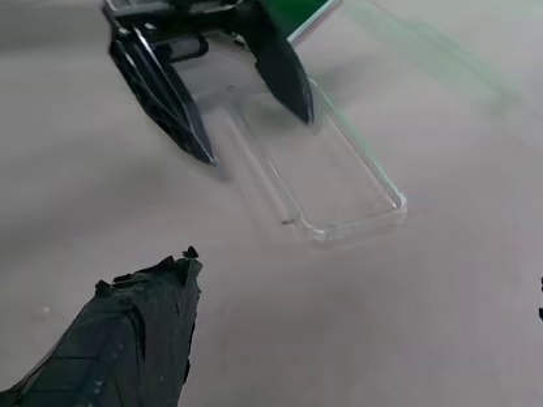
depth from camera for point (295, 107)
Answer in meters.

0.292

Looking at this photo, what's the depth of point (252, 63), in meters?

0.323

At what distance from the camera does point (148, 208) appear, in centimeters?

23.4

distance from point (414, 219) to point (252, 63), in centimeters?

14.4

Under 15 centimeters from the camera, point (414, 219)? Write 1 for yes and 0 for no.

0

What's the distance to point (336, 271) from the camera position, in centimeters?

22.4

